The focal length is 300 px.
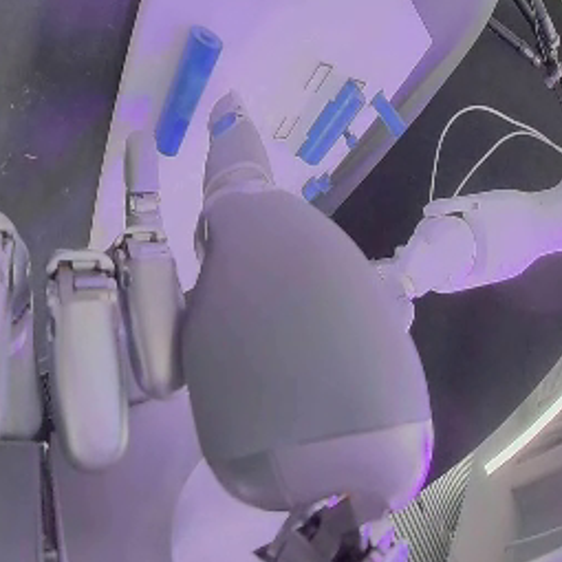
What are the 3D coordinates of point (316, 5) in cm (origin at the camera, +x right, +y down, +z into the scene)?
(2.7, -12.0, 13.7)

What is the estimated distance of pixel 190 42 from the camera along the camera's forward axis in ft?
0.309

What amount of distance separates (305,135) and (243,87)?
82 mm

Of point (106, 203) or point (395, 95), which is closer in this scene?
point (106, 203)

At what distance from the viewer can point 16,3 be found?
45 mm

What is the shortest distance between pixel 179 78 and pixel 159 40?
0.015 m

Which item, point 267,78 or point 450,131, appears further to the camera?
point 450,131

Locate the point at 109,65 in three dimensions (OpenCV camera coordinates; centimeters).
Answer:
(-6.5, -6.7, 8.9)

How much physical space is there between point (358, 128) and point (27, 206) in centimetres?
35.5

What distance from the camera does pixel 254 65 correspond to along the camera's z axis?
0.144 meters

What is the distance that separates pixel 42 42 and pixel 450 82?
32.37 inches

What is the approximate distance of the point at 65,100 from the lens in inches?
3.33

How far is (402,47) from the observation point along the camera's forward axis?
0.265 m

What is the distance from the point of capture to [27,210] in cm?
10.8

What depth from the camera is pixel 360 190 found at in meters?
0.821

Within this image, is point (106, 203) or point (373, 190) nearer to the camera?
point (106, 203)

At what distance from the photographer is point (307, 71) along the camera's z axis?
181 mm

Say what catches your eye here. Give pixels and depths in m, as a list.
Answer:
- peg (188, 89): 0.105 m
